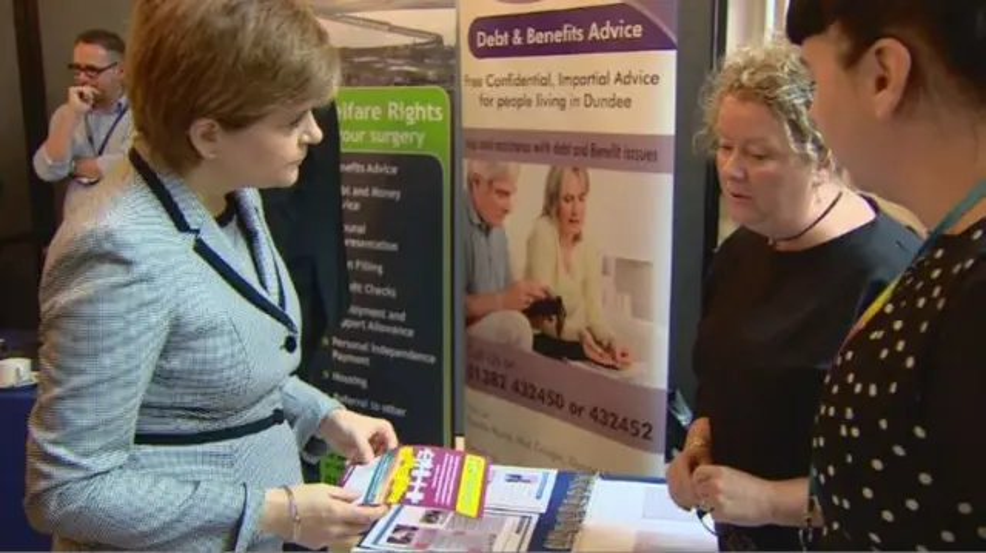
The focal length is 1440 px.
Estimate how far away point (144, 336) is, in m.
3.038
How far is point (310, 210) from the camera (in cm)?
471.0
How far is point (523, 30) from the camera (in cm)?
479.2
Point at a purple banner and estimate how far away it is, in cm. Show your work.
Position in the image: (575, 148)
Edge pixels: (466, 142), (674, 154)
Apparent size = sqrt((674 - 466)^2 + (154 - 142)^2) = 208 px
Actual size: about 67.7 cm
Depth = focal length * actual size / apparent size = 1440 * 67.7 / 208 = 468.7 cm
